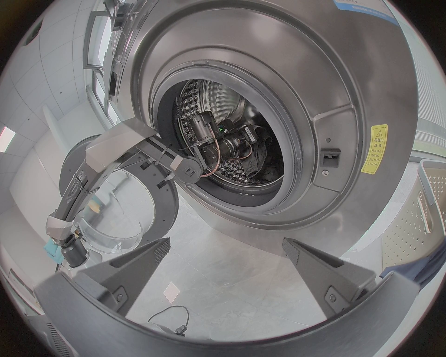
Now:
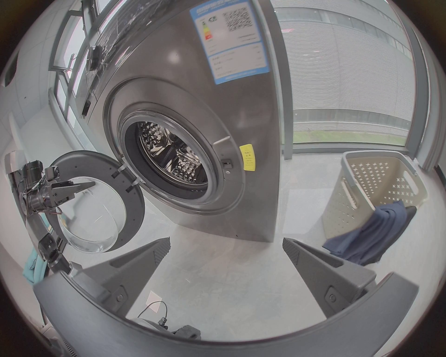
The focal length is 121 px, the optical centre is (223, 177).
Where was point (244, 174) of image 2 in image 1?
[354, 179]
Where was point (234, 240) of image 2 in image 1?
[279, 257]
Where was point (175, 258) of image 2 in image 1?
[205, 266]
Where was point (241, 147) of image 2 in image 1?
[373, 128]
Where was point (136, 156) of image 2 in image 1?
[171, 144]
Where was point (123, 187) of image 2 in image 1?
[154, 181]
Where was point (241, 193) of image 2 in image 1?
[329, 208]
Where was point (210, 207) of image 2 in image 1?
[266, 219]
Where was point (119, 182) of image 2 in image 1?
[149, 175]
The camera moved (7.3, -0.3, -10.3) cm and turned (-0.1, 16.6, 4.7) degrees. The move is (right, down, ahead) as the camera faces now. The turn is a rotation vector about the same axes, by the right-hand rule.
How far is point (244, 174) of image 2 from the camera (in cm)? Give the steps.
Same point in image 1: (354, 179)
Lens distortion: too large to triangulate
Depth by eye: about 23.5 cm
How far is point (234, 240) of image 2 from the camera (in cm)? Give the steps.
Same point in image 1: (279, 257)
Lens distortion: too large to triangulate
Depth by eye: about 56.6 cm
